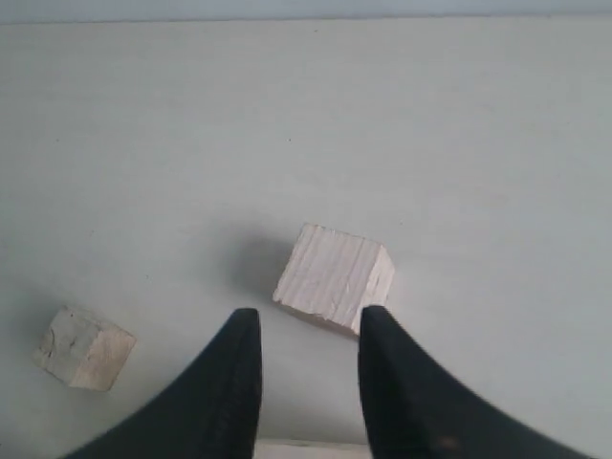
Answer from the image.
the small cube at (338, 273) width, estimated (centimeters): 6.4
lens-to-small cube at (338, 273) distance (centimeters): 26.1
